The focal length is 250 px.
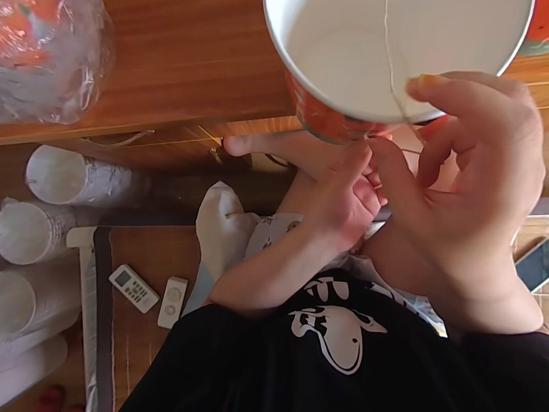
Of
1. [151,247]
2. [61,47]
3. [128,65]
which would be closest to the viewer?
[61,47]

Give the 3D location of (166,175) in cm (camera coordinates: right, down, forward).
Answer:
(-41.3, -11.5, 95.1)

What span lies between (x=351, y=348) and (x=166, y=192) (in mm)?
897

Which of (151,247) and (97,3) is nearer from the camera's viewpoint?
(97,3)

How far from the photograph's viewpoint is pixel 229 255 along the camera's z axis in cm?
54.4

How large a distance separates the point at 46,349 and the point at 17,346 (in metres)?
0.17

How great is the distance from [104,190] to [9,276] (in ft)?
1.04

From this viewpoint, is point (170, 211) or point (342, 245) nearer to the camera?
point (342, 245)

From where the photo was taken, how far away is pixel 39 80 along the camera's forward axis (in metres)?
0.28

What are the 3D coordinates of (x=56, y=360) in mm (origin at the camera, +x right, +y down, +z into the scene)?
(-763, 541, 873)

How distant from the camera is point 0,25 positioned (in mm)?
218

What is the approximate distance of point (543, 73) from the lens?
0.28 metres

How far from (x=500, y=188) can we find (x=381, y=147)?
0.07 m

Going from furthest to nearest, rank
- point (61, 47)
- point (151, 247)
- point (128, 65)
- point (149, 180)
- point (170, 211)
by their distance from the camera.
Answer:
point (170, 211) > point (149, 180) > point (151, 247) > point (128, 65) > point (61, 47)

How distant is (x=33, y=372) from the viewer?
0.79 meters

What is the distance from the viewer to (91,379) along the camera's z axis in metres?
0.64

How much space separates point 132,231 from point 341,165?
0.56m

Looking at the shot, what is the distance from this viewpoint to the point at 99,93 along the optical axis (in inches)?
11.97

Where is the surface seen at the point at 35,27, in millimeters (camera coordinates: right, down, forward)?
(-246, -183, 257)

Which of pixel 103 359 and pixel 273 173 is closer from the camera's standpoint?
pixel 103 359

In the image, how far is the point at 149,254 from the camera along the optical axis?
61.7 cm

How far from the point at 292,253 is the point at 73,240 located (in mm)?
662

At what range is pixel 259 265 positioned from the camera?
354 millimetres
